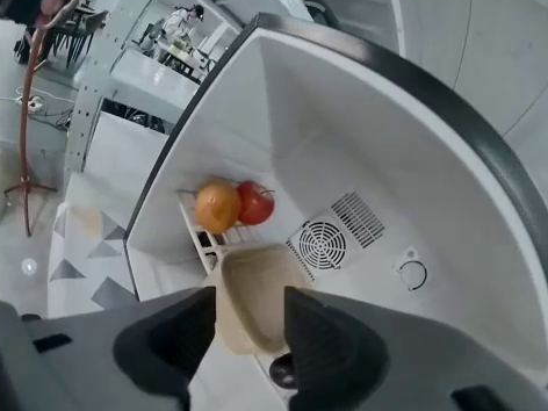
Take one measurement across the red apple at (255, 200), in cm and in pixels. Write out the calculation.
True size ≈ 7.4 cm
Opposite edges: (255, 182), (257, 224)
Size in the image = sqrt((257 - 255)^2 + (224 - 182)^2) = 42 px
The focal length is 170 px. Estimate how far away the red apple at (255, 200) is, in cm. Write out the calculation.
Distance from the camera = focal length * true size / size in the image = 170 * 7.4 / 42 = 30.0 cm
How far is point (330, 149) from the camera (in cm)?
28.1
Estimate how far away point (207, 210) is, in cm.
22.6
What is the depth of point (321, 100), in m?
0.17
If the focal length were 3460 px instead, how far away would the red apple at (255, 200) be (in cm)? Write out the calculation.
Distance from the camera = focal length * true size / size in the image = 3460 * 7.4 / 42 = 609.6 cm
